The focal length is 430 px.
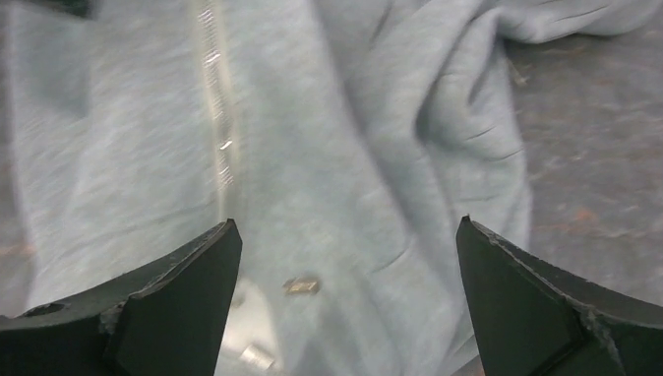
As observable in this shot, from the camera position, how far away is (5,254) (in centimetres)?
30.5

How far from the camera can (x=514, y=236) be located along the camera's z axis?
0.307 meters

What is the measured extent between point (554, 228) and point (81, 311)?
36.2 centimetres

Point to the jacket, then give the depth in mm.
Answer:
[331,122], 230 mm

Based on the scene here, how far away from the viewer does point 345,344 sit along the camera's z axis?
0.809 feet

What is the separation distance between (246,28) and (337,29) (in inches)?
6.13

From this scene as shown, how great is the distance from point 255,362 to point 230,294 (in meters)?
0.164

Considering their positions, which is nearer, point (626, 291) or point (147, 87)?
point (147, 87)

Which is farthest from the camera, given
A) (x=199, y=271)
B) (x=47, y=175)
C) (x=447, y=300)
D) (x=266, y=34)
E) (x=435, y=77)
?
(x=47, y=175)

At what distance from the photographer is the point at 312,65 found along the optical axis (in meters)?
0.226

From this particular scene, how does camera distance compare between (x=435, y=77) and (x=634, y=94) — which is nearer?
(x=435, y=77)

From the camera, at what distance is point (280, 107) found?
0.239 metres

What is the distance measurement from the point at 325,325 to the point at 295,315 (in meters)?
0.020

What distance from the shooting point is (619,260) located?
13.75 inches

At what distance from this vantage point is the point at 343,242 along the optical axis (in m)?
0.263

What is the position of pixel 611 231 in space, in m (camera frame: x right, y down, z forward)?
(0.244, 0.038, 0.357)

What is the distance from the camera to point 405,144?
0.275 meters

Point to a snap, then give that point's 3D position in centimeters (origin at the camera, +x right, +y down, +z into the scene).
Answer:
(302, 285), at (-1.8, 6.1, 26.7)

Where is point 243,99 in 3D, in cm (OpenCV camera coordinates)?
(-5.1, -5.2, 25.3)
